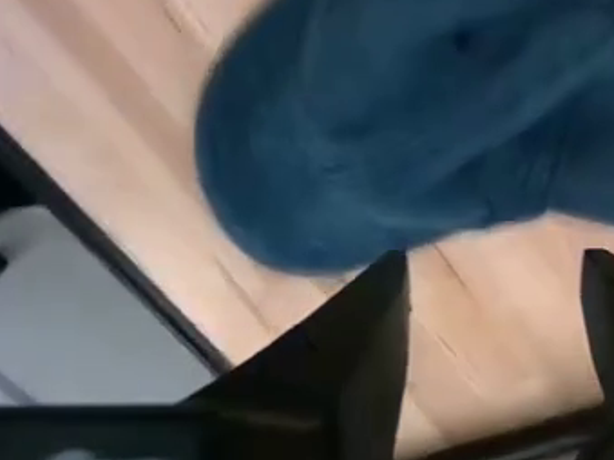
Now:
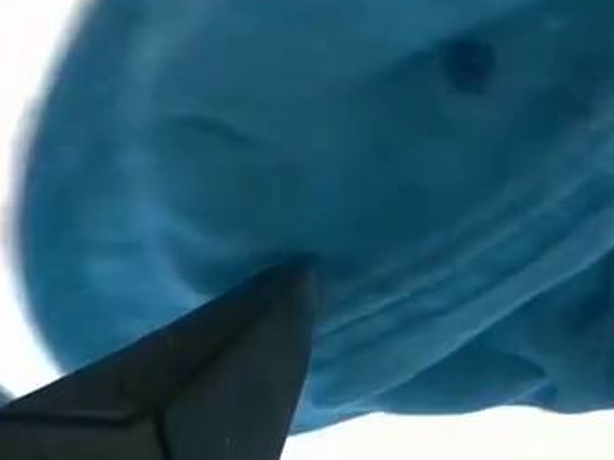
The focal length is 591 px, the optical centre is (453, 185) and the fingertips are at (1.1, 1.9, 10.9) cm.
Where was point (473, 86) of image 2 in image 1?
[465, 49]
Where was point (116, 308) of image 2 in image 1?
[270, 169]
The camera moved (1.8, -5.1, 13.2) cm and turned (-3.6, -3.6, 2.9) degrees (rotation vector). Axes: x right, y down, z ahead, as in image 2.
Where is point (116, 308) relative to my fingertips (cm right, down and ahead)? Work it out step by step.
Match in image 1: (270, 169)
Lens distortion: small
Corrected for the turn = (270, 169) rotated by (3.6, 3.6, -2.9) degrees = (308, 141)
Shift in x = 308 - 116 = 192 px
Pixels from centre = 308 - 453 = -145 px
Depth = (focal length × move right - pixels from centre × move ahead) / shift = (591 × 1.8 - (-145) × 13.2) / 192 = (1063.8 - (-1914)) / 192 = 2977.8 / 192 = 15.5 cm
Right of the camera = (x - centre x) × depth / focal length = (116 - 453) × 15.5 / 591 = -8.8 cm
Down from the camera = (y - centre y) × depth / focal length = (308 - 185) × 15.5 / 591 = 3.2 cm
From the fingertips = (right, down, depth) - fingertips = (-8.8, 3.2, 15.5) - (1.1, 1.9, 10.9) = (-9.9, 1.3, 4.6) cm
Is that point where the fingertips would close? no
